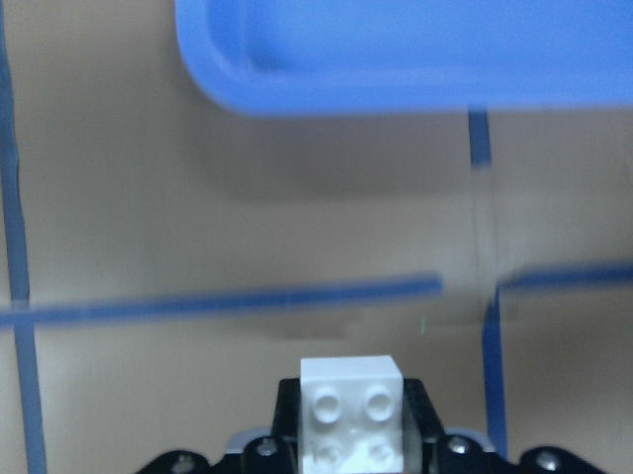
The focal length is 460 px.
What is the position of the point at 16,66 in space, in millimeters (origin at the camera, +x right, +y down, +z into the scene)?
(-155, -87, 231)

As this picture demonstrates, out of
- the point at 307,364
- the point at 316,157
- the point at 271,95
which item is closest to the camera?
the point at 307,364

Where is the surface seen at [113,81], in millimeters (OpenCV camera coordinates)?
(-106, -79, 232)

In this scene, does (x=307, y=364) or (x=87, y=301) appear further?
(x=87, y=301)

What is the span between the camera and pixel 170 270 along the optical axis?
23.6 cm

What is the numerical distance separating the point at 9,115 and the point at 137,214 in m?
0.082

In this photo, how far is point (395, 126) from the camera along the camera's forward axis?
23.0cm

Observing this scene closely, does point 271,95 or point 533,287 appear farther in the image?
point 533,287

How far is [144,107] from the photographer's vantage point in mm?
232

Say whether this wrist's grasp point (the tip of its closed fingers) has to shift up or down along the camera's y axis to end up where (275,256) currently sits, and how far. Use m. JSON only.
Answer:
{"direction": "up", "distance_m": 0.048}

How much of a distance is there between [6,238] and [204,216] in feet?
0.335

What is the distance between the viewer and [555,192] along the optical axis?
0.232 meters

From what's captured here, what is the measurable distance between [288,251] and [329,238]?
2.2 cm

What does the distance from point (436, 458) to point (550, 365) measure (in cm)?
15.9

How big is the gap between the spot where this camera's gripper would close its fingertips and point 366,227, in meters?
0.097

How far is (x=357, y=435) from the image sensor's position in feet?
0.471

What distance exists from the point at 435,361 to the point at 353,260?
6.8cm

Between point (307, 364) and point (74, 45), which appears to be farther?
point (74, 45)

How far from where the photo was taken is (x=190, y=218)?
23.4 centimetres

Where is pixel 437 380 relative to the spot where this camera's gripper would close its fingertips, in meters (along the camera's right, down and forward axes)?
(0.049, 0.017, 0.078)

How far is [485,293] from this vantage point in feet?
0.775

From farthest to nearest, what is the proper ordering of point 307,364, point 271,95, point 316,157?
1. point 316,157
2. point 271,95
3. point 307,364

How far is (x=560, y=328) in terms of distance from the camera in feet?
0.779

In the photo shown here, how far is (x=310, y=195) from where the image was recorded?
0.762 ft

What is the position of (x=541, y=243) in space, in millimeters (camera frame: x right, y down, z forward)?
(113, 4, 234)

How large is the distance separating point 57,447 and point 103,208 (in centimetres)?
12.8

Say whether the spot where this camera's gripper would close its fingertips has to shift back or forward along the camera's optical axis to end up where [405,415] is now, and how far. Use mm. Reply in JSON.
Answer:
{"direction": "back", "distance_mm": 18}
